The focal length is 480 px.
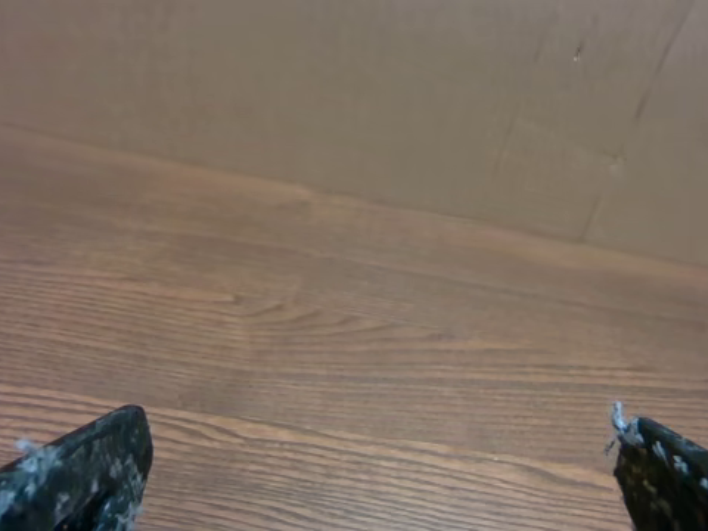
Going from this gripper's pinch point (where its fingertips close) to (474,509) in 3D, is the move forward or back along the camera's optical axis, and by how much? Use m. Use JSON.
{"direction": "forward", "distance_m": 0.174}

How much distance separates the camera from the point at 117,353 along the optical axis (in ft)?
1.074

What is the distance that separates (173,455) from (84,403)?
6.6 centimetres

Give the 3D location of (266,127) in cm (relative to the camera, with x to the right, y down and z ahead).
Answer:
(-10.5, -16.7, 59.2)

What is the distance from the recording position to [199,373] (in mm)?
323

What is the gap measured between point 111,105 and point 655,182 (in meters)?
0.683

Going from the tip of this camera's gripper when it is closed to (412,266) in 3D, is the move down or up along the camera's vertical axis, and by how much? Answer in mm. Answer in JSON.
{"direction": "up", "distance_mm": 33}

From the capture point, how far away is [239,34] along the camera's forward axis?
0.543m

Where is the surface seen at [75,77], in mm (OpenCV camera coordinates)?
(-322, -219, 581)

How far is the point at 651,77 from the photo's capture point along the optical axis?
1.732 ft

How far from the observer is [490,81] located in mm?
545

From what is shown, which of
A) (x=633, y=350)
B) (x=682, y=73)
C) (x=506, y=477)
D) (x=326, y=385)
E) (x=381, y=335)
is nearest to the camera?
(x=506, y=477)

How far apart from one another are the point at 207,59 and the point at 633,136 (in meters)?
0.516

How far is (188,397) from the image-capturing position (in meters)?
0.306

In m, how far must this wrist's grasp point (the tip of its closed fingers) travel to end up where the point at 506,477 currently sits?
0.236

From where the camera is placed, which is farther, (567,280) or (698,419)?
(567,280)

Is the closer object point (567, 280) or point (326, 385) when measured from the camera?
point (326, 385)

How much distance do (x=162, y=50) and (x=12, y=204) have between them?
9.12 inches

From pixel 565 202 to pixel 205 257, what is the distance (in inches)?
17.68

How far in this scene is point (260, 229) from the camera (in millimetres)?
501

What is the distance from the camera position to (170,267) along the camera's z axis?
0.419 m

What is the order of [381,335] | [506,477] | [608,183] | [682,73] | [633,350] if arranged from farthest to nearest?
[608,183] > [682,73] > [633,350] > [381,335] > [506,477]

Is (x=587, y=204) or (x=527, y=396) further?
(x=587, y=204)

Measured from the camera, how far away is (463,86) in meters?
0.550

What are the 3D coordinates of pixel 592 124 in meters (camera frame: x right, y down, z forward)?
(0.289, -0.171, 0.559)

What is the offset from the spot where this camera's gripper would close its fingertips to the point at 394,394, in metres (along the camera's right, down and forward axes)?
(0.022, 0.057, 0.241)

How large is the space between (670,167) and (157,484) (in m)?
0.643
